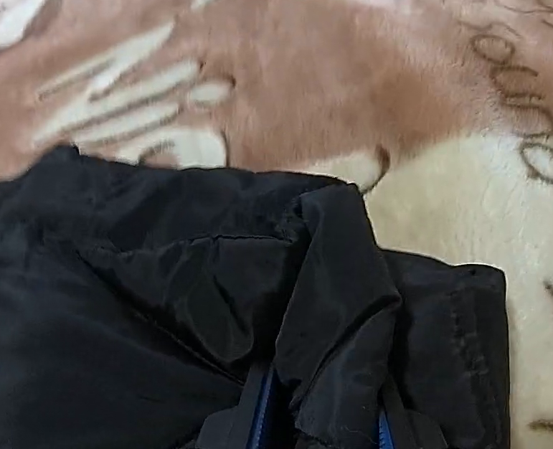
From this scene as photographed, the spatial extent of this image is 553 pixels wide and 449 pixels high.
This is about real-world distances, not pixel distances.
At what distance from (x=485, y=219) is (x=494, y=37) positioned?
110 mm

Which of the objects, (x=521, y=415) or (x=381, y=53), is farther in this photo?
(x=381, y=53)

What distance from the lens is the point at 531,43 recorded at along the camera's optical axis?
0.634ft

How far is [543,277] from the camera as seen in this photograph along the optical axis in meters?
0.15

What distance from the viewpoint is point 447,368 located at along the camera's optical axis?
0.11 m

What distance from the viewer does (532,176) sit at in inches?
6.57

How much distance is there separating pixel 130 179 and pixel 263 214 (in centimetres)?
6.8

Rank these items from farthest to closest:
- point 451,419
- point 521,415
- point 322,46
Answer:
point 322,46
point 521,415
point 451,419

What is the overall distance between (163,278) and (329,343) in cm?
6.6

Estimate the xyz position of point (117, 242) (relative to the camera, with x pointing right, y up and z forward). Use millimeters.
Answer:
(-62, -6, 165)

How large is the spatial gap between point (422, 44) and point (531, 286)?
133mm

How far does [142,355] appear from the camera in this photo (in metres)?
0.14

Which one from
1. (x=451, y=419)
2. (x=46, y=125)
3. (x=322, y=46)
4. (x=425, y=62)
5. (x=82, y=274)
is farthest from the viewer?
(x=46, y=125)

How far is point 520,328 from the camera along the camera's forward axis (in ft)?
0.46

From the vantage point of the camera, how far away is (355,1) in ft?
0.83

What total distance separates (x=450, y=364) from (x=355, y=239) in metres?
0.04

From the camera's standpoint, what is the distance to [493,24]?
0.20 metres

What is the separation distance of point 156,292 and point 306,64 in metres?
0.16

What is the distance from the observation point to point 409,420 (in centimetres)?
8.6

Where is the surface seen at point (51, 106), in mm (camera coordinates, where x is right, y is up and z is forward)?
(-185, 100, 322)

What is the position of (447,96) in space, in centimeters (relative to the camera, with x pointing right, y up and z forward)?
(7.7, 6.0, 18.8)

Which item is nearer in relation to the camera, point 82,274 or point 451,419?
point 451,419

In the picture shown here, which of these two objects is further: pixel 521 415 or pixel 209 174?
pixel 209 174
